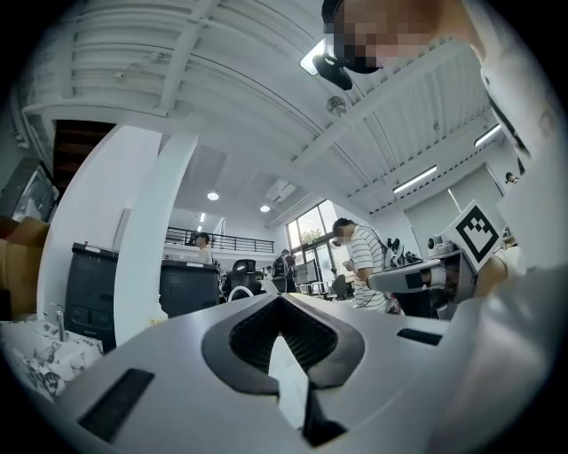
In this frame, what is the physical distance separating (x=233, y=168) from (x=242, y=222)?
303.9 cm

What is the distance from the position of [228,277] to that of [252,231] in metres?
6.40

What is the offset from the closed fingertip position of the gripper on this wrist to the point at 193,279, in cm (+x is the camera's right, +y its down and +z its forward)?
(-70.7, 37.1, 78.8)

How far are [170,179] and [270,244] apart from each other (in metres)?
7.68

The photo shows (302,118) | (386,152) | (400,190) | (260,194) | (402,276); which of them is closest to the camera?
(402,276)

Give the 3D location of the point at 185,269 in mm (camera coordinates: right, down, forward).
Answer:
(-746, 333, 873)

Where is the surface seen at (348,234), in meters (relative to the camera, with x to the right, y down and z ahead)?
(0.590, 0.076, 1.115)

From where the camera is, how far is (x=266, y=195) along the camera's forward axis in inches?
264.28

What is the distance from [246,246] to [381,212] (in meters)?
6.49

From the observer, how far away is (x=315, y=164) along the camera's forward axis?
222.1cm

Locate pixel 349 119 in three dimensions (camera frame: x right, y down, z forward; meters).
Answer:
(0.849, -1.352, 1.315)

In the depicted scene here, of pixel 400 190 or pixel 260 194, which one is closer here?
pixel 400 190

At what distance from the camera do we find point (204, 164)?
16.033ft

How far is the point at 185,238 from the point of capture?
5513 mm

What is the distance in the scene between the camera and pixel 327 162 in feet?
7.25

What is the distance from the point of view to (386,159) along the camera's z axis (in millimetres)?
2119

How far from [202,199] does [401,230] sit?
8.47 metres

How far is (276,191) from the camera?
241.56 inches

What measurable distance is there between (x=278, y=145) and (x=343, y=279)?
260.5 cm

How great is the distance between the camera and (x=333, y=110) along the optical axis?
1.05 meters

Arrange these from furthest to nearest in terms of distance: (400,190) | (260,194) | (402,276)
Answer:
(260,194) > (400,190) > (402,276)

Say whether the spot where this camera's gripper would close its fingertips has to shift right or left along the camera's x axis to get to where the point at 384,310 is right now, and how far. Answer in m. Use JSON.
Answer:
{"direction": "right", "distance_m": 0.756}

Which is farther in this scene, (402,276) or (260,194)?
(260,194)

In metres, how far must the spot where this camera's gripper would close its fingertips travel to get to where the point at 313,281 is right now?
2.71

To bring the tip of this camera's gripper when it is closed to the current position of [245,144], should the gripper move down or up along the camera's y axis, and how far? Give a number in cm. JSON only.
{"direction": "up", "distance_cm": 109.2}

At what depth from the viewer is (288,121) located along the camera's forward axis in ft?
4.85

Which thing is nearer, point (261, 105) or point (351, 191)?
point (261, 105)
